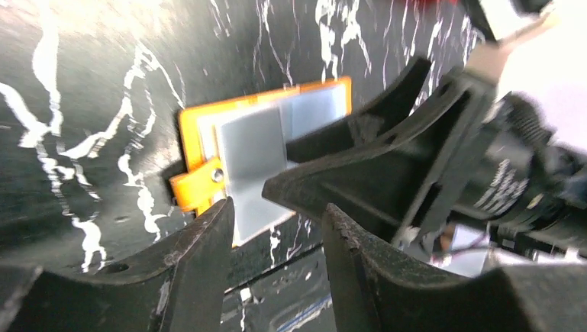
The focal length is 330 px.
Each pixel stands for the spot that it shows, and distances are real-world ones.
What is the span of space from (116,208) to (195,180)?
0.047 metres

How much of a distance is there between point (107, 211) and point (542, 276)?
19.6 cm

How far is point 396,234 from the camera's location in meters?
0.178

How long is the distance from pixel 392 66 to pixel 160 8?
0.797 feet

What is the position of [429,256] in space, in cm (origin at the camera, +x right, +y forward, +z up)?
(20.1, 49.5, -13.5)

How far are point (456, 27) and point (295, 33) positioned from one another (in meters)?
0.283

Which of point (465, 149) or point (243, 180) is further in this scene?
point (243, 180)

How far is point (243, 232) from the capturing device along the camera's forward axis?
241mm

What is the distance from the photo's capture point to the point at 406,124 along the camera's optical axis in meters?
0.169

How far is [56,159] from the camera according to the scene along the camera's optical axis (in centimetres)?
15.8

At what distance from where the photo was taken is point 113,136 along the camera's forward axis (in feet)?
0.572

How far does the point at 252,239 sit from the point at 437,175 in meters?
0.149

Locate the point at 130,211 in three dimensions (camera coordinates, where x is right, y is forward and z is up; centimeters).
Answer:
(-9.5, 18.9, -2.6)

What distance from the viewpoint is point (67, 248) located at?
0.169m

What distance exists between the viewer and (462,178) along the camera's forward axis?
0.562 feet

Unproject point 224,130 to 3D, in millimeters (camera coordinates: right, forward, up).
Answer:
(-45, 212, 23)

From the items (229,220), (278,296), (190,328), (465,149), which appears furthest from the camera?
(278,296)

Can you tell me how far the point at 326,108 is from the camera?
0.275m

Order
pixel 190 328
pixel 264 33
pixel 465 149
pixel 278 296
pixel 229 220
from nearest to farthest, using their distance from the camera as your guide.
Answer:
pixel 190 328 < pixel 229 220 < pixel 465 149 < pixel 264 33 < pixel 278 296

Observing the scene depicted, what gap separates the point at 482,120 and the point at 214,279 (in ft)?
0.429

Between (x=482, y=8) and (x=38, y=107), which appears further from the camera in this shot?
(x=482, y=8)

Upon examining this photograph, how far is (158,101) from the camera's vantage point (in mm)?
187

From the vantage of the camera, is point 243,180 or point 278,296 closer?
point 243,180
